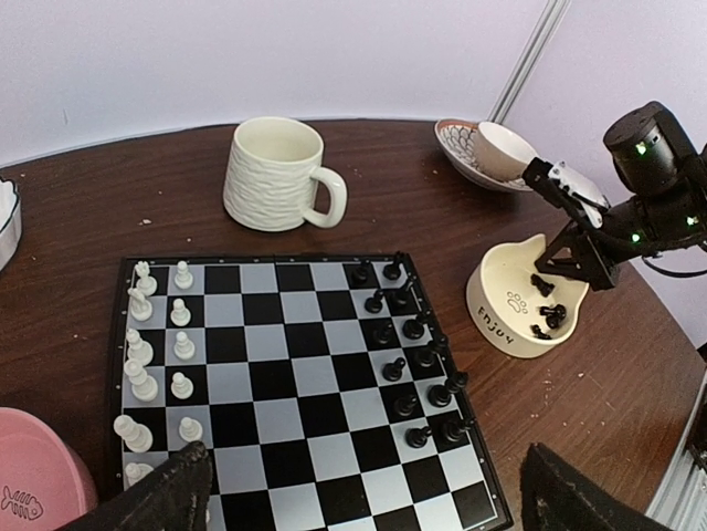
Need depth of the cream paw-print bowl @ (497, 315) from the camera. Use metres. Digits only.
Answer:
0.339
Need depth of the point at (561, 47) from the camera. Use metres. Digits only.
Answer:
0.639
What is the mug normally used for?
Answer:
It is used for drinking beverages such as coffee or tea.
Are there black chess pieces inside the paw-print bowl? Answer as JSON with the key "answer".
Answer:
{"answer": "yes"}
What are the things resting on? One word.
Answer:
Table
